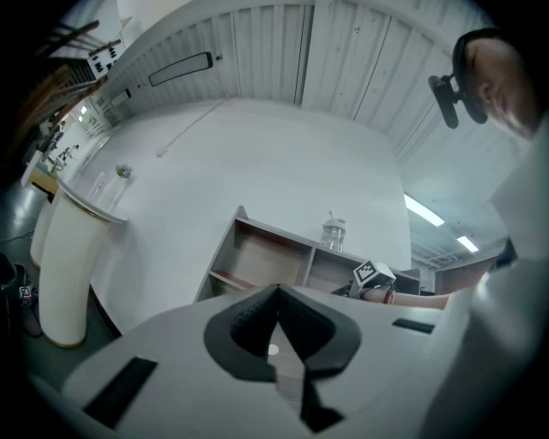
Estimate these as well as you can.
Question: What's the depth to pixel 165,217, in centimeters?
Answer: Pixel 165,217 sits about 60.5 centimeters away.

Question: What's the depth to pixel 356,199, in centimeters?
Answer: Pixel 356,199 sits about 67.0 centimeters away.

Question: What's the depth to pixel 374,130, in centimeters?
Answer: Pixel 374,130 sits about 106.9 centimeters away.

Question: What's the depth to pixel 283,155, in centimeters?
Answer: Pixel 283,155 sits about 79.2 centimeters away.

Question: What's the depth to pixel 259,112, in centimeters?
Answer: Pixel 259,112 sits about 106.5 centimeters away.

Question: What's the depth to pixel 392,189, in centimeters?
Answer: Pixel 392,189 sits about 72.2 centimeters away.

